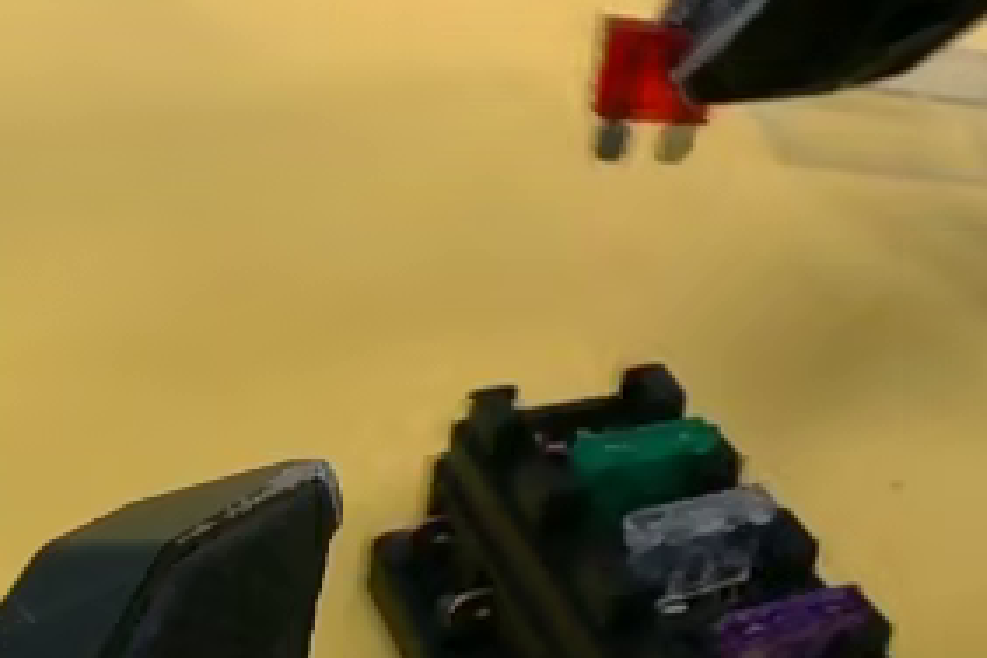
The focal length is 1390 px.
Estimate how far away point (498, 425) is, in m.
0.17
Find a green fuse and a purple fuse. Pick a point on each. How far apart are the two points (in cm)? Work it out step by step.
Green fuse: at (635, 467), depth ≈ 16.7 cm
Purple fuse: at (775, 645), depth ≈ 14.4 cm
Offset in the image plane ≈ 2.3 cm
Depth offset = 16.7 − 14.4 = 2.3 cm
Straight-line distance = √(offset in the image plane² + depth offset²) = √(2.3² + 2.3²) = 3.3 cm
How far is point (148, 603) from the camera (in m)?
0.07
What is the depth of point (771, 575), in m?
0.16
